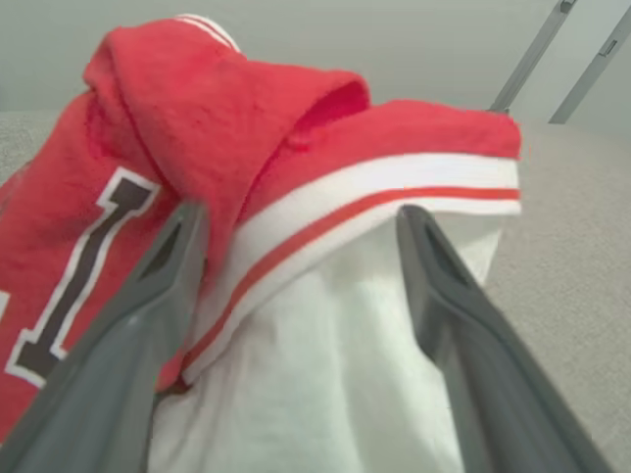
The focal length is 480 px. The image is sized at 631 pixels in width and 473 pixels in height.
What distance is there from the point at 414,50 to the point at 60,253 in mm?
853

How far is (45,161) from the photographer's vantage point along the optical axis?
0.359 feet

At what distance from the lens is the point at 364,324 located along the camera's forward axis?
114mm

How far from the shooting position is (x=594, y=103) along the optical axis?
103.7cm

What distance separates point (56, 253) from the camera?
109mm

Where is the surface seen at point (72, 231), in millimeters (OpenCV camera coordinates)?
(-58, -1, 112)

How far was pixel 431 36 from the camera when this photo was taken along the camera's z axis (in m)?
0.851

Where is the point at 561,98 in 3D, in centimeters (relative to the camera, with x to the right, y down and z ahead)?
(56.3, -31.6, 107.8)

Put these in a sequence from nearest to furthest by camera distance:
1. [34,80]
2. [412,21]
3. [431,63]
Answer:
1. [34,80]
2. [412,21]
3. [431,63]

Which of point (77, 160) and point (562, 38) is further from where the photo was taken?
point (562, 38)

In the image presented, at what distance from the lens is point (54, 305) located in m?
0.112

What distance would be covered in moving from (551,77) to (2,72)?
3.515 feet

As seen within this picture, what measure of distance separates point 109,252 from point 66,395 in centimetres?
5.4

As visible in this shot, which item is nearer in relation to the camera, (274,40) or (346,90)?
(346,90)

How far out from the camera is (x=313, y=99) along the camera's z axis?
109mm

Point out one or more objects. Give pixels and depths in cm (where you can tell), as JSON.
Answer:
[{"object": "white cloth", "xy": [310, 402]}, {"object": "red jersey", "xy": [5, 285], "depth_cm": 11.0}]

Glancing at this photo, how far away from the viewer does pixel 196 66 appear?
0.109 m

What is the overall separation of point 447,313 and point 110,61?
96 mm
